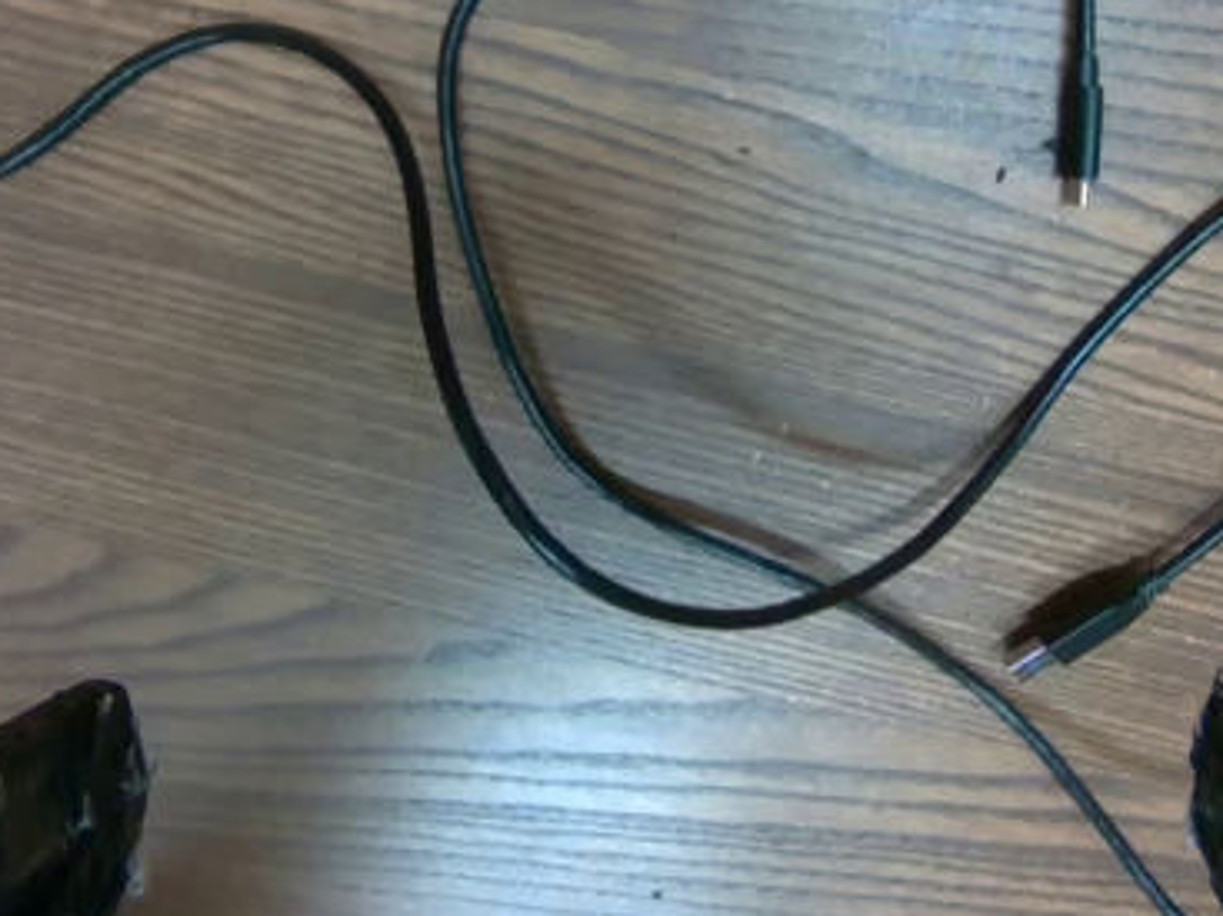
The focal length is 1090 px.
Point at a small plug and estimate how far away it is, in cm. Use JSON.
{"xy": [1088, 611], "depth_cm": 29.2}
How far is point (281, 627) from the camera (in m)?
0.31
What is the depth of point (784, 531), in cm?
29.7
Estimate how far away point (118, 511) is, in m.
0.30
